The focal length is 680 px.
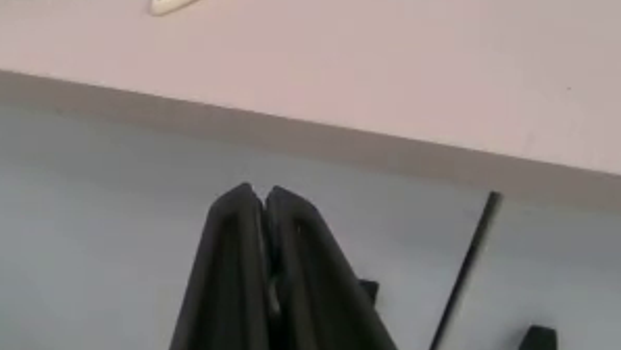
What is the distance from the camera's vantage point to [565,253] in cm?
30.4

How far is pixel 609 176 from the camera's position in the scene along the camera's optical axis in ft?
0.85

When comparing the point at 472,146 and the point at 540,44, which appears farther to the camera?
the point at 540,44

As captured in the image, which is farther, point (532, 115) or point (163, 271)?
point (163, 271)

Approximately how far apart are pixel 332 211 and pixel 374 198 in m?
0.02

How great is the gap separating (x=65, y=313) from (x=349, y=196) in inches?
8.20

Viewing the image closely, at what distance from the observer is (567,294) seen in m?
0.32

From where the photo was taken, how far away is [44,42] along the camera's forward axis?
0.28 metres

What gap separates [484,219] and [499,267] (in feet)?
0.08

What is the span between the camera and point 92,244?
348 millimetres

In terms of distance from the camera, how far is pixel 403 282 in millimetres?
330

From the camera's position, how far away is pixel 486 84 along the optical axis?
11.30 inches

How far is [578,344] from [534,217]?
90mm

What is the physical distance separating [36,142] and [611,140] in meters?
0.24

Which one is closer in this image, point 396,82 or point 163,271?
point 396,82

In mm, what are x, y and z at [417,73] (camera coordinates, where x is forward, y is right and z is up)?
(287, 42, 40)

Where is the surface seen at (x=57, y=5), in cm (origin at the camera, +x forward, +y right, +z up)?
(30.9, -12.0, 8.0)

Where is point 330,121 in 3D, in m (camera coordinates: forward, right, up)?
(0.257, 0.006, 0.019)

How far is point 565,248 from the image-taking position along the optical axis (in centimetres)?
30.3

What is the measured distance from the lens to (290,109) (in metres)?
0.26

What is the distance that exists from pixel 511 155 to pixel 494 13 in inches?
4.13
